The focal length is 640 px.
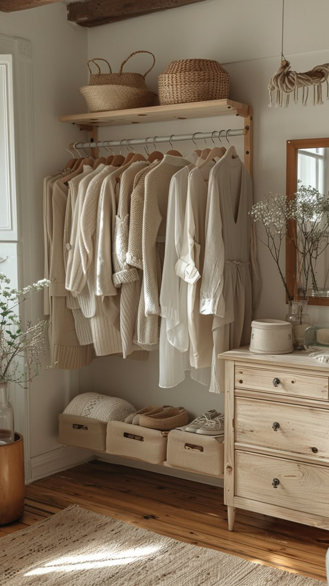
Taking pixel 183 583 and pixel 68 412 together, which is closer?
pixel 183 583

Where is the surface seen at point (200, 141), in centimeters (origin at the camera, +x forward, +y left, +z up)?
(350, -20, 82)

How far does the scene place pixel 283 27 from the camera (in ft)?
10.5

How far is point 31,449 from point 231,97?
7.31ft

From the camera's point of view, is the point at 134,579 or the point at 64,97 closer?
the point at 134,579

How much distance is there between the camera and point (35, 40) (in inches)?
139

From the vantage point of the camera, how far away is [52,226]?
11.6 feet

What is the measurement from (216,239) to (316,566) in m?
1.47

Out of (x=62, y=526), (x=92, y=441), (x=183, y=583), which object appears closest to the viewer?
(x=183, y=583)

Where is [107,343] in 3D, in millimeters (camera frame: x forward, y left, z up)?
(3428, 306, -272)

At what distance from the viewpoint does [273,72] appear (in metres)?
3.25

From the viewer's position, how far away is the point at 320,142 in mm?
3100

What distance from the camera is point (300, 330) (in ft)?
9.99

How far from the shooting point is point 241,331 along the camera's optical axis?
10.4 ft

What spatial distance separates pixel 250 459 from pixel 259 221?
1.20 m

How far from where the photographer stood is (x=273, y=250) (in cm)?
331

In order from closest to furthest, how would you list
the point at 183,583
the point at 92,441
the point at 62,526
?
the point at 183,583 < the point at 62,526 < the point at 92,441

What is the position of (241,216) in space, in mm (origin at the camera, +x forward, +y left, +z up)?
(3189, -380, 381)

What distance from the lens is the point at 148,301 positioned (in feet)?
10.5

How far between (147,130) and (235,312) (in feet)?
4.08

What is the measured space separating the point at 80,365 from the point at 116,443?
0.49 m

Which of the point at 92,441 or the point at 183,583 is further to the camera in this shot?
the point at 92,441

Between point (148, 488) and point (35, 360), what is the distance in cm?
94
